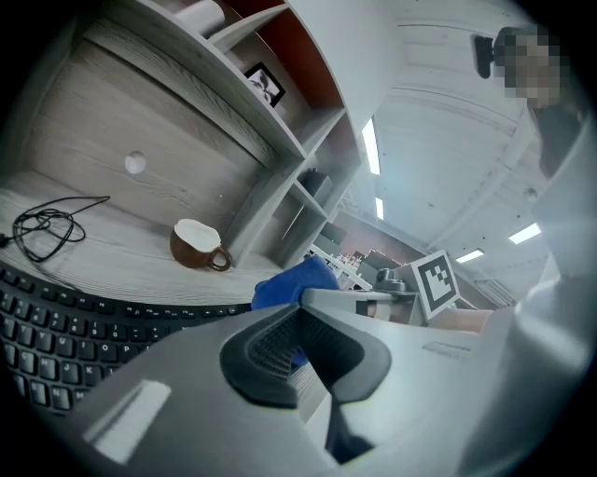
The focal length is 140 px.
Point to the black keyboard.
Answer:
[56, 334]

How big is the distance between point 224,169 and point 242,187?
7.6cm

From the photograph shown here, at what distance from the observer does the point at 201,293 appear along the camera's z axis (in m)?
0.205

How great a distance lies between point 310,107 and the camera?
375mm

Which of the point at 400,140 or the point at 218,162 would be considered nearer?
the point at 218,162

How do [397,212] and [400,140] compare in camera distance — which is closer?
[400,140]

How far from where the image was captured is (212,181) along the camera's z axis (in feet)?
1.064

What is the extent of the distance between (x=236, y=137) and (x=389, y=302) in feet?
1.447

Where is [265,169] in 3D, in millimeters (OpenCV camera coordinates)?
(-101, -210, 406)

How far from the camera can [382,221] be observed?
465.1 cm

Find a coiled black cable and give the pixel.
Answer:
(45,229)

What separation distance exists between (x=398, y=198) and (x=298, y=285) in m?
3.930

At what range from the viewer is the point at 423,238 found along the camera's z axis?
362.1cm

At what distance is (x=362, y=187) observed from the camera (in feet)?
12.235

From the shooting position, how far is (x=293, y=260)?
22.32 inches

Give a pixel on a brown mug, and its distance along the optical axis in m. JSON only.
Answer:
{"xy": [196, 245], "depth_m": 0.221}

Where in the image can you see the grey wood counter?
[112,257]

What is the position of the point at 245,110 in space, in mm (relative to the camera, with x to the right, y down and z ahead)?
(-112, -273, 232)

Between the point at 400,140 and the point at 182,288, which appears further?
the point at 400,140

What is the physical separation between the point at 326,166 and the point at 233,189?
412 millimetres

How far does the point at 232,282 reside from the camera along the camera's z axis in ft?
0.949

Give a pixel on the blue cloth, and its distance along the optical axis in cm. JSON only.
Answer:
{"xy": [291, 280], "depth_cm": 17.0}
